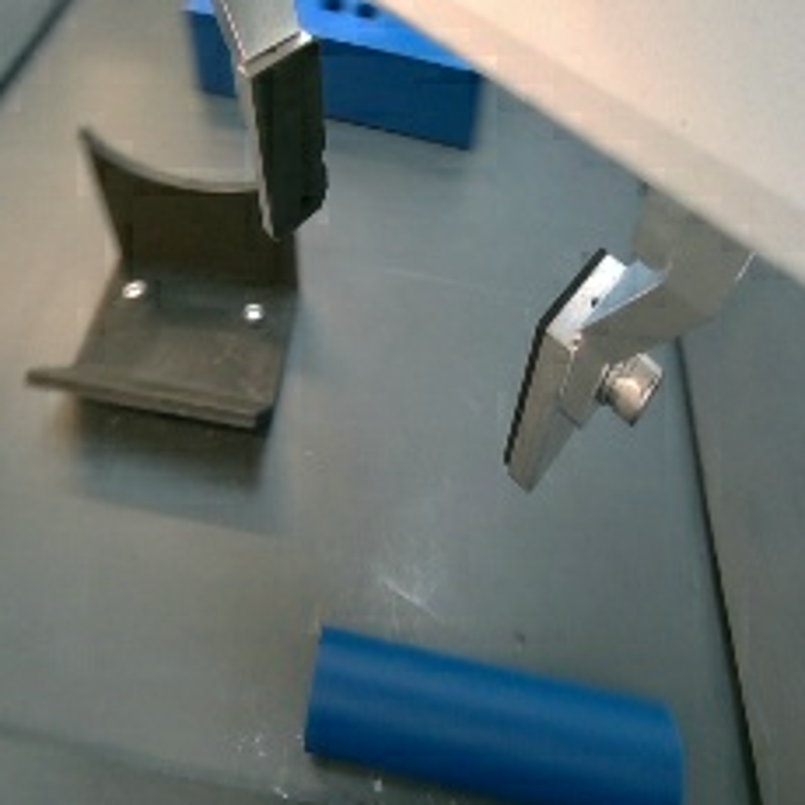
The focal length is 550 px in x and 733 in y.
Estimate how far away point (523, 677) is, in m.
0.230
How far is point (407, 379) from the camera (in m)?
0.334
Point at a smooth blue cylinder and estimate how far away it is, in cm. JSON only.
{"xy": [572, 750], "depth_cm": 21.3}
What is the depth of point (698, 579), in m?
0.289
